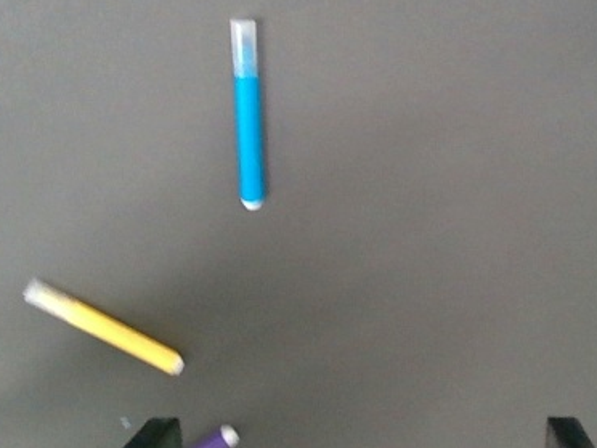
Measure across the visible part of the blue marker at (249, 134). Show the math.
Actual span ≈ 13.6 cm
Opposite edges: (243, 19), (254, 210)
Span in the image = sqrt((254 - 243)^2 + (210 - 19)^2) = 191 px
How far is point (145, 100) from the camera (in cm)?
41.5
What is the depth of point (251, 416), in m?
0.570
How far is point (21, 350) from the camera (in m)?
0.512
